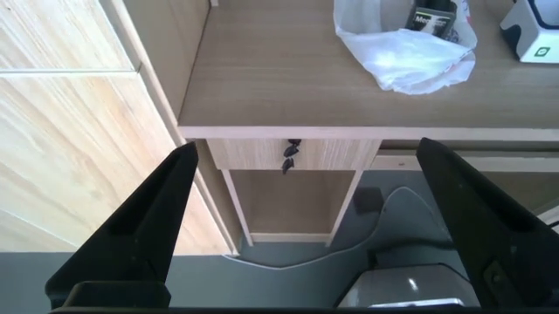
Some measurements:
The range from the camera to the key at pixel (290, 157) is 18.6 inches.
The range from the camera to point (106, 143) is 16.8 inches.
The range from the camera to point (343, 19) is 19.7 inches.
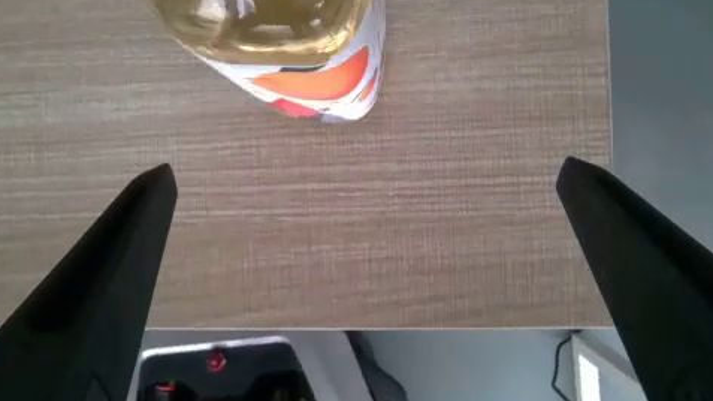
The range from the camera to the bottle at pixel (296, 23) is 5.0 inches.
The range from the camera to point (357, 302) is 10.4 inches.
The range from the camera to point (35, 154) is 10.8 inches.
